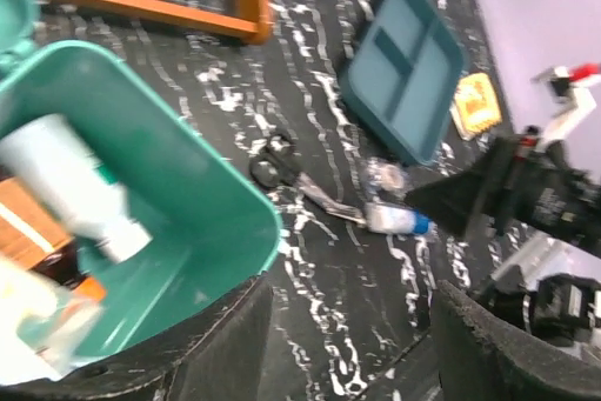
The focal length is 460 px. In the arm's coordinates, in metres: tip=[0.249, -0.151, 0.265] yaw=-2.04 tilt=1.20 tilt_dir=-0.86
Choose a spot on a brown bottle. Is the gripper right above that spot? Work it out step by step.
Brown bottle: pixel (24, 232)
Spot straight below the gripper: (109, 295)
Error right in the image ≈ -0.060 m
Error up in the image ≈ 0.034 m
Image right, in the arm's axes = (cos(yaw), sin(yaw)) = (cos(-2.04), sin(-2.04)) = (-0.452, -0.892)
Image up, in the arm's axes = (-sin(yaw), cos(yaw)) = (0.892, -0.452)
Move = error right × image right + error up × image up = -0.060 × (-0.452, -0.892) + 0.034 × (0.892, -0.452) = (0.057, 0.038) m
New position = tip + move = (0.249, -0.151) + (0.057, 0.038) = (0.306, -0.113) m
Length of the move = √(0.057² + 0.038²) = 0.069 m
Lined up (within 0.02 m)? 0.069 ≥ 0.02, so no
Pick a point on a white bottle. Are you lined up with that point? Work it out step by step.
White bottle: pixel (45, 153)
Spot straight below the gripper: (109, 295)
Error right in the image ≈ -0.054 m
Error up in the image ≈ 0.082 m
Image right, in the arm's axes = (cos(yaw), sin(yaw)) = (cos(-2.04), sin(-2.04)) = (-0.452, -0.892)
Image up, in the arm's axes = (-sin(yaw), cos(yaw)) = (0.892, -0.452)
Move = error right × image right + error up × image up = -0.054 × (-0.452, -0.892) + 0.082 × (0.892, -0.452) = (0.098, 0.011) m
New position = tip + move = (0.249, -0.151) + (0.098, 0.011) = (0.347, -0.140) m
Length of the move = √(0.098² + 0.011²) = 0.099 m
Lined up (within 0.02 m)? 0.099 ≥ 0.02, so no
